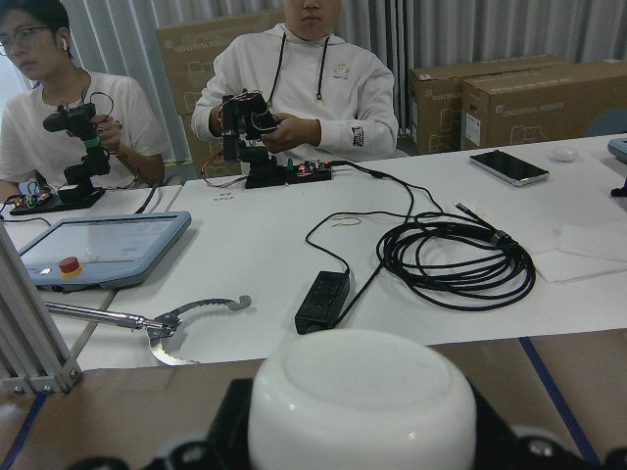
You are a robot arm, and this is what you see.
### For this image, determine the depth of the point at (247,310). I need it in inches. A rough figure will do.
26 in

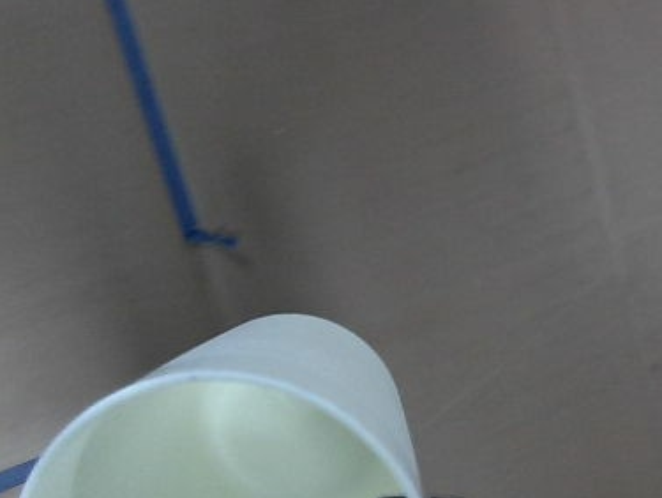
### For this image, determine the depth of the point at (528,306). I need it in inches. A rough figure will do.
19 in

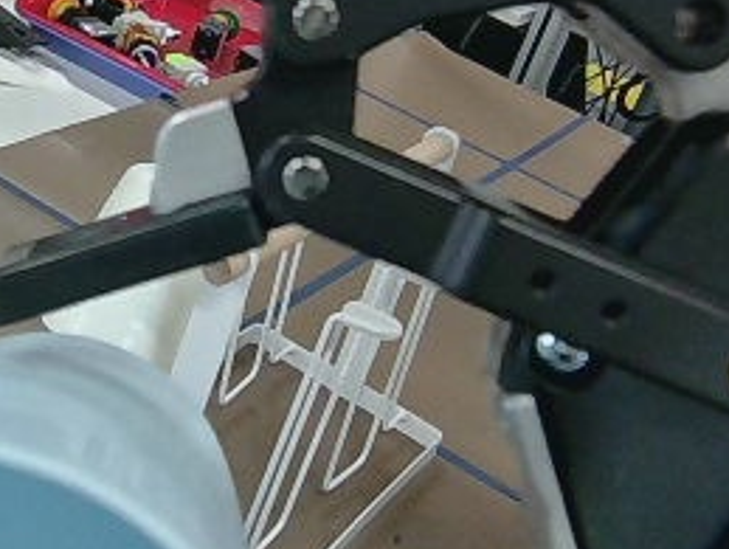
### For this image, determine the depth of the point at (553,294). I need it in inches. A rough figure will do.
6 in

